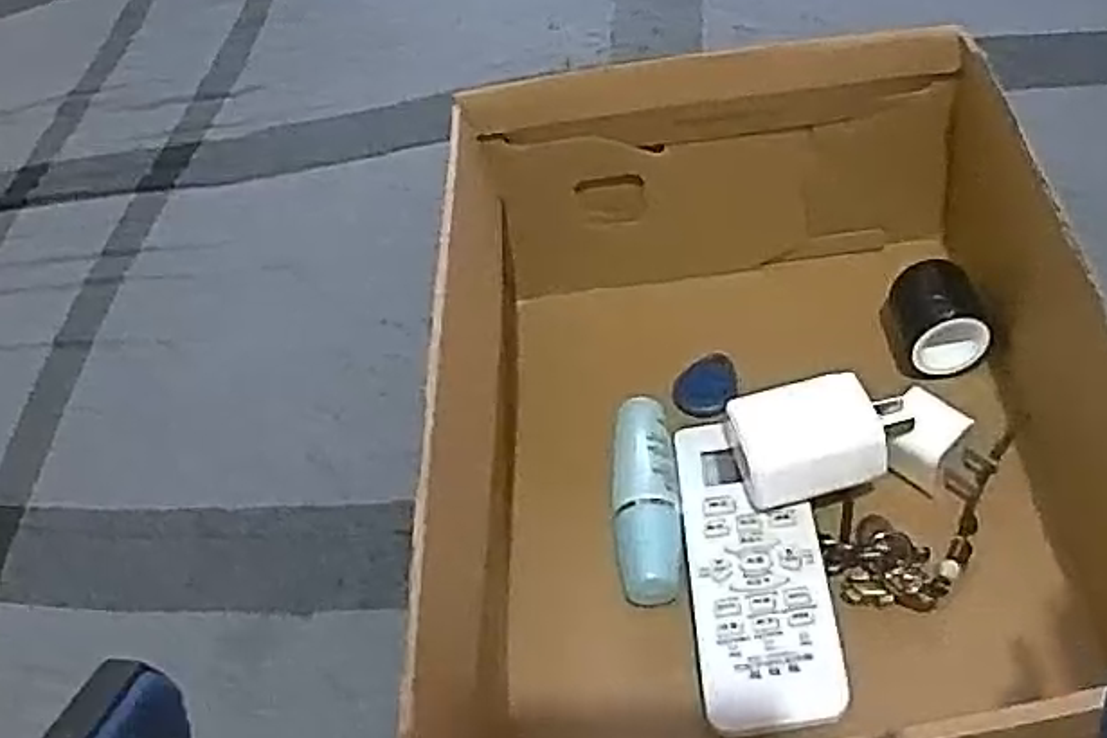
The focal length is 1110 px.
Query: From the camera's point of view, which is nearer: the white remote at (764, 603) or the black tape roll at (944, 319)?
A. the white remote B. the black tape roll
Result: A
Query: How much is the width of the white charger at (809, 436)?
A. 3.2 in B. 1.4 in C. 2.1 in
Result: C
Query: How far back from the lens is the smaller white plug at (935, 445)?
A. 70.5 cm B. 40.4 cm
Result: B
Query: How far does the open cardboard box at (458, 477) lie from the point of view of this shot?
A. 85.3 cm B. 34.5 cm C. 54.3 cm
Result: B
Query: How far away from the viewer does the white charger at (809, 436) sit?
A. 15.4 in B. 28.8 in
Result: A
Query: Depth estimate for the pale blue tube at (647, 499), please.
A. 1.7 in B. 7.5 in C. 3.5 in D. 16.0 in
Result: D
